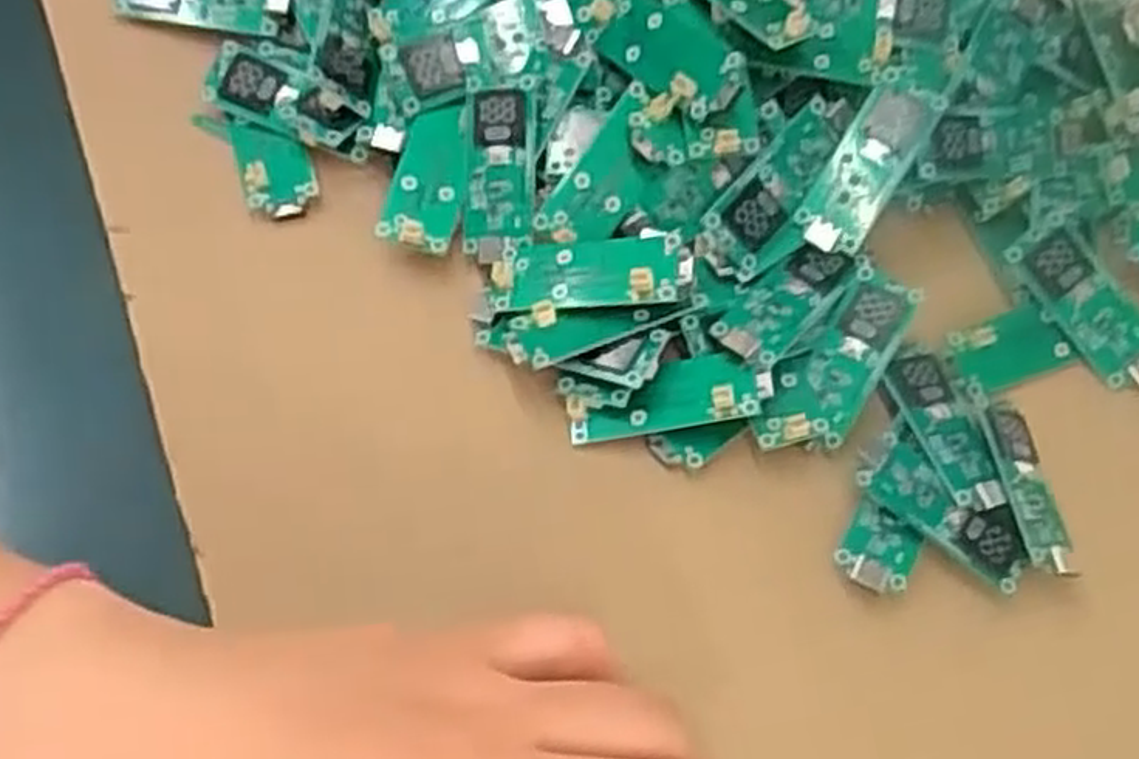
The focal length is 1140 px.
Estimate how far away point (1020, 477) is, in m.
0.282
